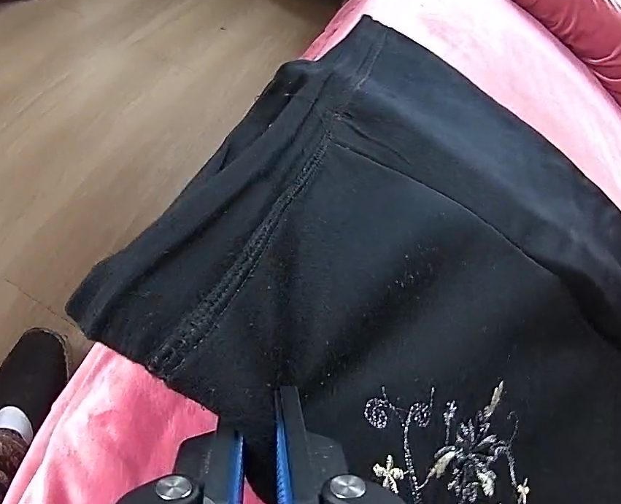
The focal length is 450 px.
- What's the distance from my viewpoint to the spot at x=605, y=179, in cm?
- Approximately 50.0 cm
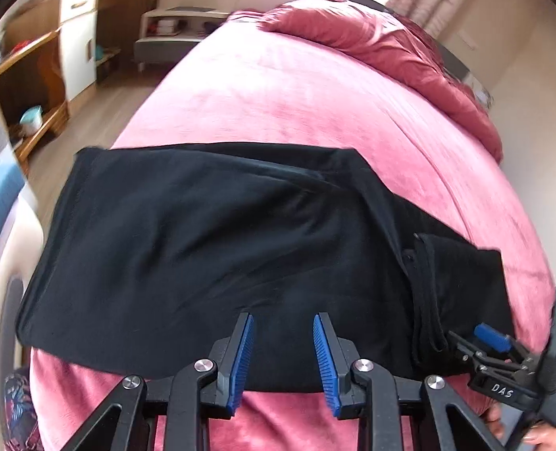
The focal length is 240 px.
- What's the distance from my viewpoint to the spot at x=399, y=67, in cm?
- Approximately 87.8 cm
